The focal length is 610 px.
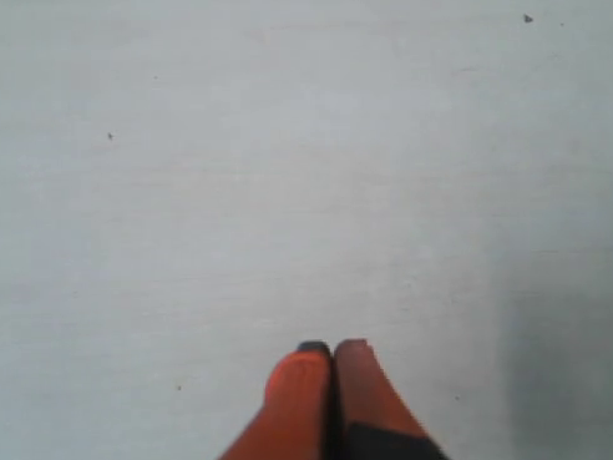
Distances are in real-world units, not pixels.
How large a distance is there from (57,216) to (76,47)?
0.246ft

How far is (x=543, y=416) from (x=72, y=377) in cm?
21.4

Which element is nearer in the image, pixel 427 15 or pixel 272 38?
pixel 272 38

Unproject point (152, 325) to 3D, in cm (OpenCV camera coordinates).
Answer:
(-6.4, 4.0, 25.9)

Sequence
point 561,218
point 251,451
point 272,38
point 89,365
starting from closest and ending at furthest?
point 251,451, point 89,365, point 272,38, point 561,218

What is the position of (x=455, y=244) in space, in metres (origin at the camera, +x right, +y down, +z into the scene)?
(0.073, 0.007, 0.300)

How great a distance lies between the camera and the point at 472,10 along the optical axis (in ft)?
1.077

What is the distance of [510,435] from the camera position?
0.948 feet

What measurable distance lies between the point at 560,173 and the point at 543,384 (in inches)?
4.32

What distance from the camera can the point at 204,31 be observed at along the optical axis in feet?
0.945

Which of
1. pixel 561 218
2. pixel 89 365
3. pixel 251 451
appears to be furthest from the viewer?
pixel 561 218

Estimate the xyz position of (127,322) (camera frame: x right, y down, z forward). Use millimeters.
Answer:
(-74, 38, 257)

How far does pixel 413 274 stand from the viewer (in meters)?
0.292

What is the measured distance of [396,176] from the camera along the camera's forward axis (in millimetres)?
299

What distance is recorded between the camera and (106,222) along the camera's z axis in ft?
0.860

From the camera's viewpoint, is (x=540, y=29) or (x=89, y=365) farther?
(x=540, y=29)

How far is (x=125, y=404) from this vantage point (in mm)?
251

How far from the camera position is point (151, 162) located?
0.889 ft

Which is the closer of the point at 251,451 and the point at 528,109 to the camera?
the point at 251,451

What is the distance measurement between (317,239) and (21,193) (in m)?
0.125

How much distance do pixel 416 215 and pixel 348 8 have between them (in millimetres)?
111

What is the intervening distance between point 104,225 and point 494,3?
235 mm

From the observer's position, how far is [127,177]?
26.7cm
